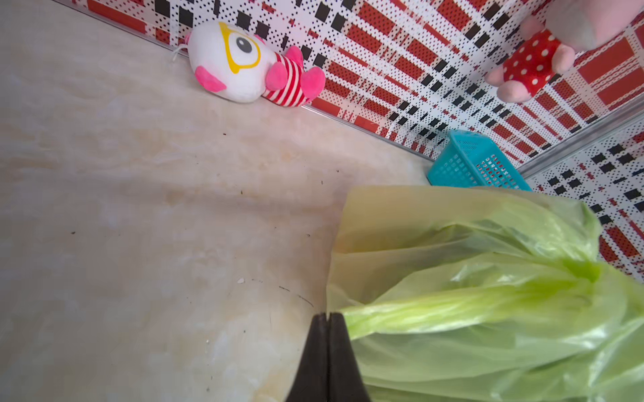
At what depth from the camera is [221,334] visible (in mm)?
206

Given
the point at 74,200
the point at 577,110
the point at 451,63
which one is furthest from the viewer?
the point at 577,110

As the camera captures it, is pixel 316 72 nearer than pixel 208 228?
No

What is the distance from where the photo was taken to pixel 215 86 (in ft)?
0.946

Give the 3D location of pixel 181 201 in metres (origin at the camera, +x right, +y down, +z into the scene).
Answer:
(-0.156, 0.003, 0.245)

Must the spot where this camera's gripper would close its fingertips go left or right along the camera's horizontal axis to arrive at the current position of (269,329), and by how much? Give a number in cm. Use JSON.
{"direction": "left", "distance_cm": 5.6}

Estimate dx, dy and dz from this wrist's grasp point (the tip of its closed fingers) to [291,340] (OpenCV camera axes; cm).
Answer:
(-3.4, 8.6, 13.7)

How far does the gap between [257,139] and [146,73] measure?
159mm

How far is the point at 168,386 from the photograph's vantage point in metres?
0.174

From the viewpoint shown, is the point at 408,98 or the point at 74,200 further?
the point at 408,98

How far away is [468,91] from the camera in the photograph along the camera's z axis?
1.699 feet

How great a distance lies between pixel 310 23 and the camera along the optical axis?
1.245 ft

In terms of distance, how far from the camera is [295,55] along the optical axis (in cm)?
39.5

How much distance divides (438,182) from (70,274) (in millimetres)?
588

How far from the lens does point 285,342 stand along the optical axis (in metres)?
0.228

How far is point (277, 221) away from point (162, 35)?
0.351 meters

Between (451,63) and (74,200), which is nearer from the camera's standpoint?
(74,200)

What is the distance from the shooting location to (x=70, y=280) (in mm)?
176

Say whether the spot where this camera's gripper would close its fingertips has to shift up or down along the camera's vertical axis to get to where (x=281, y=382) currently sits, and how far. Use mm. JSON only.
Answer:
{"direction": "down", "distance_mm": 110}

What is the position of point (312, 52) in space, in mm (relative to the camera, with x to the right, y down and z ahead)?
(-24, -253, 418)

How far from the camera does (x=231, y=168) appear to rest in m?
0.296

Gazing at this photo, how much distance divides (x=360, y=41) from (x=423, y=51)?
12.8cm

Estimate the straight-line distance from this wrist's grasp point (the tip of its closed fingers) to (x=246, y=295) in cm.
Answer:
16.4

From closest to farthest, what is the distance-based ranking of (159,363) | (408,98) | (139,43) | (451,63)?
(159,363)
(139,43)
(451,63)
(408,98)

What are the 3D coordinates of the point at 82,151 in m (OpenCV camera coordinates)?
(-0.239, -0.044, 0.222)

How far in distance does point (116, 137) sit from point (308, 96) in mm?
258

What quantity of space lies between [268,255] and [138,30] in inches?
15.55
